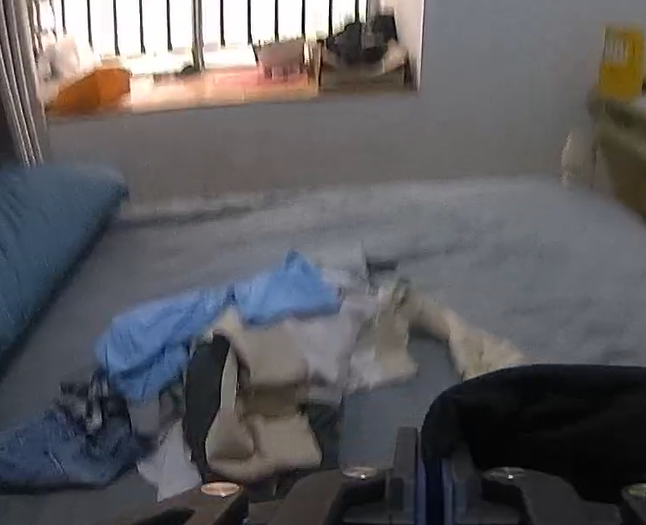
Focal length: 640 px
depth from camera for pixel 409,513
0.09 m

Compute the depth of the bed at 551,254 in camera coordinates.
1.42 m

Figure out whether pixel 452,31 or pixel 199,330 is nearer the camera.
Pixel 199,330

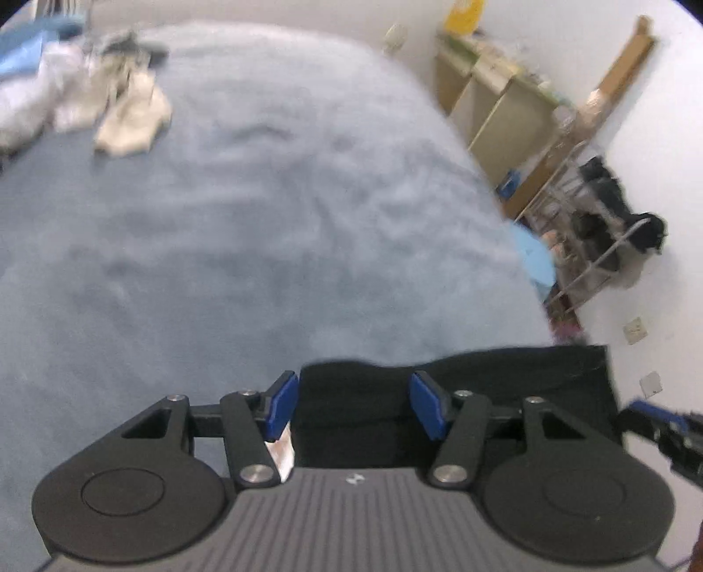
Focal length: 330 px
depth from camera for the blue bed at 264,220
0.35 m

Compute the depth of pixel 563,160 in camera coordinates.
1.15 m

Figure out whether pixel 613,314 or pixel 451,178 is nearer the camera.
Pixel 451,178

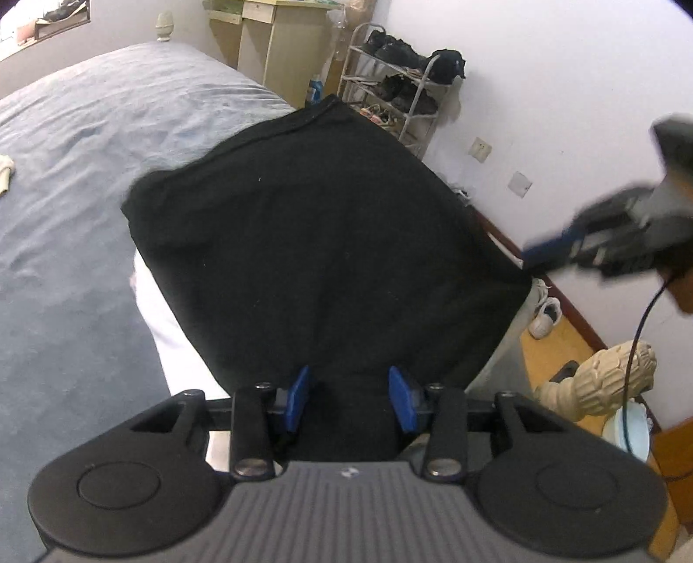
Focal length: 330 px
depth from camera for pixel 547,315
1.01 m

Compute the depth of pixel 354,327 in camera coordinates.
0.17 m

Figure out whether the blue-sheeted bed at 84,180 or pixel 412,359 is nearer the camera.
Pixel 412,359

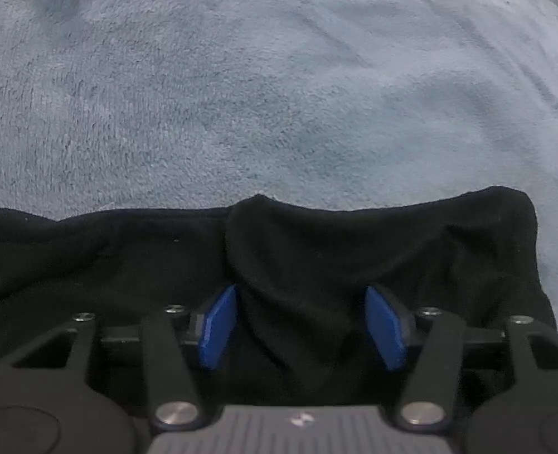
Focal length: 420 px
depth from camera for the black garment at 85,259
0.13 m

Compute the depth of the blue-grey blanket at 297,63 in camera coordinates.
0.22 m

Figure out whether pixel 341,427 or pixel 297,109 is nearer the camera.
Pixel 341,427

